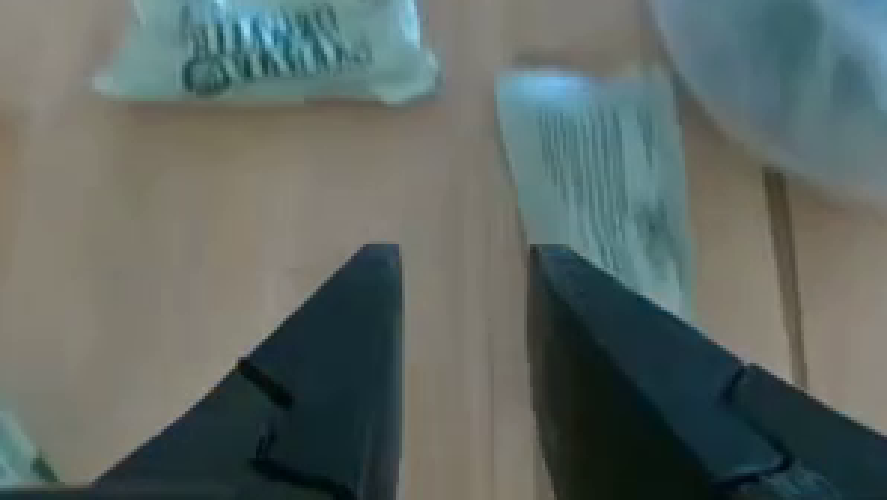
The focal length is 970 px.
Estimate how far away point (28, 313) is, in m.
0.158
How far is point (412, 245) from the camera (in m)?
0.164
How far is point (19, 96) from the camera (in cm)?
17.3
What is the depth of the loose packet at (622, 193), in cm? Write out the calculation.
True size ≈ 2.8 cm
Endpoints: (518, 199), (684, 190)
Size in pixels = √((684 - 518)² + (199 - 190)²) = 166 px
Distance from the camera = focal length × true size / size in pixels = 970 × 2.8 / 166 = 16.4 cm
